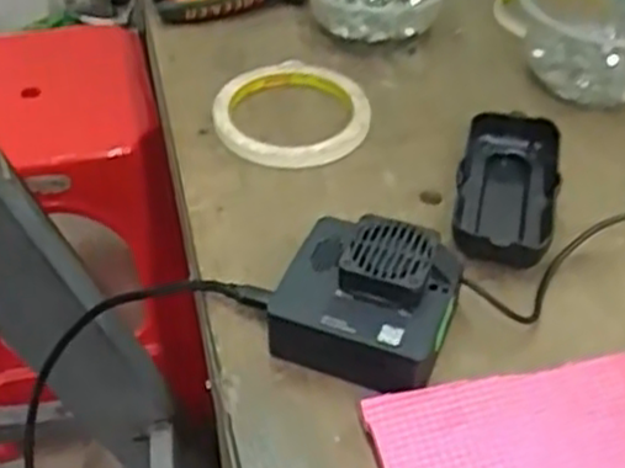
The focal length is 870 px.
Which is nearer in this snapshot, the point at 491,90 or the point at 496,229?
the point at 496,229

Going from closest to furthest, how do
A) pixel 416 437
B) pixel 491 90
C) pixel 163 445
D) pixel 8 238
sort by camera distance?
pixel 416 437
pixel 491 90
pixel 8 238
pixel 163 445

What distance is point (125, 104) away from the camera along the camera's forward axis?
1.025 metres

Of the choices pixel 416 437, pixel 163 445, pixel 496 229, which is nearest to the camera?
pixel 416 437

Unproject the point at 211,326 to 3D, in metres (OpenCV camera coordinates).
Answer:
(-0.050, 0.046, 0.432)

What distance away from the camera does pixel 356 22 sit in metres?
0.597

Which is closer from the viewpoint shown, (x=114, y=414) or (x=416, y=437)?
(x=416, y=437)

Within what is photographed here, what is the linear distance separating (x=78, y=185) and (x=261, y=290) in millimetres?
579

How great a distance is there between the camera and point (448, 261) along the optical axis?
1.357 ft

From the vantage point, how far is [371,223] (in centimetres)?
41.8

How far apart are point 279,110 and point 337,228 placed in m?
0.145

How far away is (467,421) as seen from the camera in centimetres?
37.7

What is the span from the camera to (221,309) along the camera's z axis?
0.433m

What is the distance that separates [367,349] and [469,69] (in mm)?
273

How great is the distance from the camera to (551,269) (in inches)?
17.96

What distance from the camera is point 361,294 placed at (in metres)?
0.400

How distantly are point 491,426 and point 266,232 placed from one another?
172 millimetres

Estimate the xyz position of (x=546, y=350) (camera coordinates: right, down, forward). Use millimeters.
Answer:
(114, 57, 427)

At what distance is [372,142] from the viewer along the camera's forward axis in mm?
528

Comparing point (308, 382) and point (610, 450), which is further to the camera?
point (308, 382)

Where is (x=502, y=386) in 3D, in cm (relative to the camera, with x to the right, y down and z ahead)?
(8.5, 6.8, 39.1)

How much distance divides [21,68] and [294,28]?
0.465m

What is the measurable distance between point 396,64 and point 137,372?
0.504 metres
